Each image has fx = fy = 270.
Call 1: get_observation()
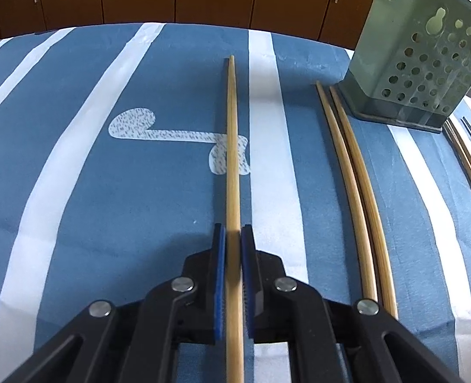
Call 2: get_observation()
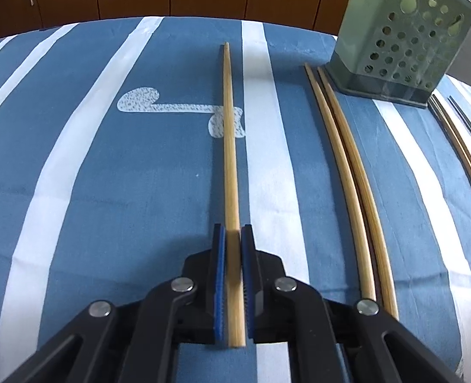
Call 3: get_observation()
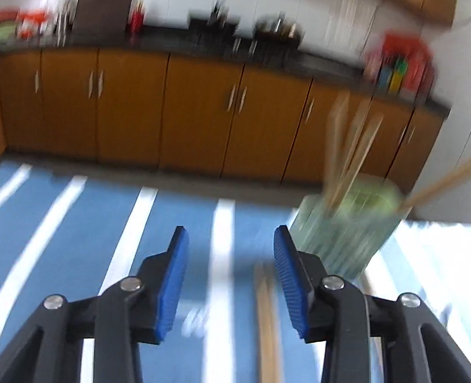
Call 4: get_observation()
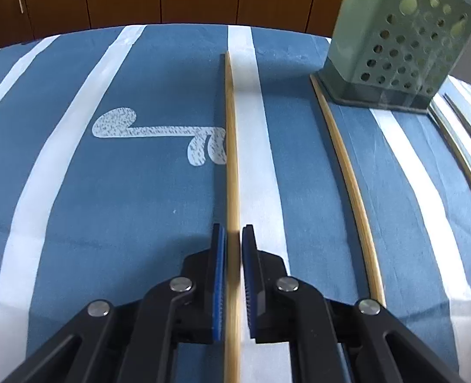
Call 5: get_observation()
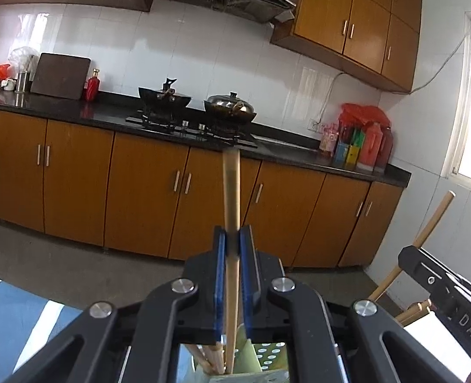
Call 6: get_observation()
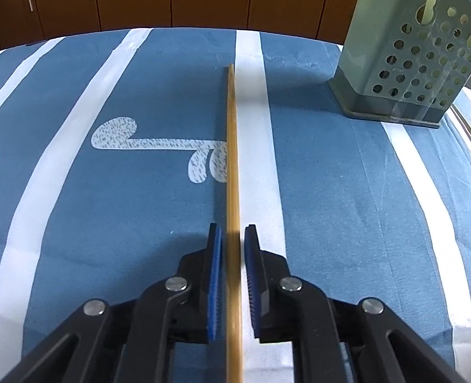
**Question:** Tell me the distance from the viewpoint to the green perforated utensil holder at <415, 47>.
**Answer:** about 13.9 cm

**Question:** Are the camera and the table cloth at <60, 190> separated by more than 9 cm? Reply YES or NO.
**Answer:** YES

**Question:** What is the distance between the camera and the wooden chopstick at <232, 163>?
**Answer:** about 15.3 cm

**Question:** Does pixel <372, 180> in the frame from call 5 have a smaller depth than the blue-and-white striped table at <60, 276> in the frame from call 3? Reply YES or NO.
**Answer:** NO

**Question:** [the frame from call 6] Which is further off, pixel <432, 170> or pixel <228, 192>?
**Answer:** pixel <432, 170>

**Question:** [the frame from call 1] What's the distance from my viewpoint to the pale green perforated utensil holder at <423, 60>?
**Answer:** about 15.0 cm

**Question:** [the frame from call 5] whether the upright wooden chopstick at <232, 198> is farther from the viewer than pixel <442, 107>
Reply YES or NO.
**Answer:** NO

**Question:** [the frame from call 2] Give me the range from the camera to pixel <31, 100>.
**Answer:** about 17.2 cm

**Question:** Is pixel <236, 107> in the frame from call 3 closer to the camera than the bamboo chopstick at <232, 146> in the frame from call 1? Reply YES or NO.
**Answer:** NO

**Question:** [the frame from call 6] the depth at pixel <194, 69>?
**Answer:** about 21.5 cm

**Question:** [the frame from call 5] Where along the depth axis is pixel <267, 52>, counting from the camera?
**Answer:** about 165.9 cm

